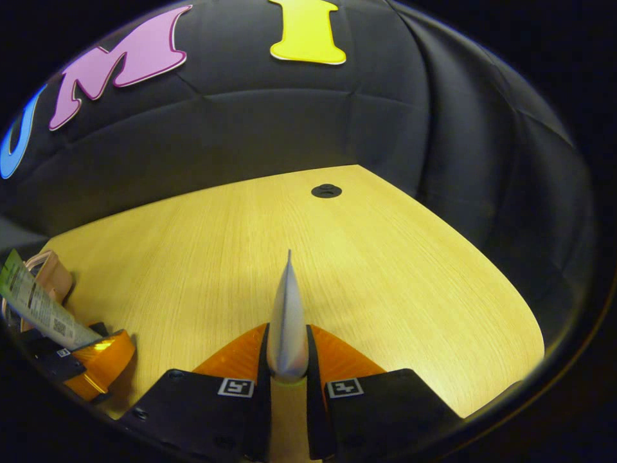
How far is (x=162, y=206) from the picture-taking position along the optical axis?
37.0cm

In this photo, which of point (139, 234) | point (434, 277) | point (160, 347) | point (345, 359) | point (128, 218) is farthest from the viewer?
point (128, 218)

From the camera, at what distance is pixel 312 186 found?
389 mm

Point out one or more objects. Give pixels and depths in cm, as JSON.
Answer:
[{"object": "wooden table", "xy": [387, 270], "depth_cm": 20.5}, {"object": "quilted black cloth wall", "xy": [270, 122], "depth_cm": 35.9}]

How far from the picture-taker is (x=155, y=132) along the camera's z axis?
10.90 inches

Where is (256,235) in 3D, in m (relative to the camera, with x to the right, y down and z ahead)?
(-0.068, 0.006, 0.266)

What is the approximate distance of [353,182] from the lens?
1.312ft

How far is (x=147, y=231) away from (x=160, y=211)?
80 millimetres

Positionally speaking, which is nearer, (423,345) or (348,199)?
(423,345)

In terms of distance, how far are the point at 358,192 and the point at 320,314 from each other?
265mm

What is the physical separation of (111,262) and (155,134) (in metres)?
0.29

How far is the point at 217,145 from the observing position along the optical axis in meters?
0.35

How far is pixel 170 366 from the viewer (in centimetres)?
10.9

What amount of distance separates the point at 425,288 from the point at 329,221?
0.16 meters

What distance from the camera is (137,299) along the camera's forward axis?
0.17m

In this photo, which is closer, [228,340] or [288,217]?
[228,340]

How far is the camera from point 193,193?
0.41 metres

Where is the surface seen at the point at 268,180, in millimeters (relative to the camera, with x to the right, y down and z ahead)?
(-84, -127, 432)
